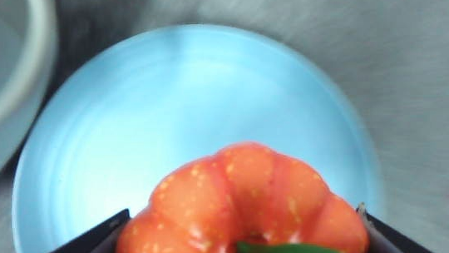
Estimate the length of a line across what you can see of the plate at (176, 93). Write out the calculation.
Actual size ≈ 18.6 cm
Edges: (22, 155), (354, 112)
Size in pixels = √((354 - 22)² + (155 - 112)²) = 335 px
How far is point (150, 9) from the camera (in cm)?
23.5
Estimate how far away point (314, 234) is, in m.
0.101
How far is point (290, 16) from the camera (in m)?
0.248
